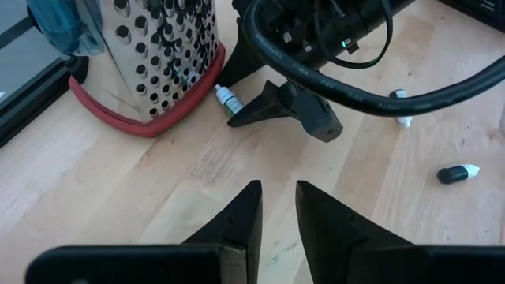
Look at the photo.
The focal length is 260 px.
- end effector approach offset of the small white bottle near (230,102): 18.3 cm
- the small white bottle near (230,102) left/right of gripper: left
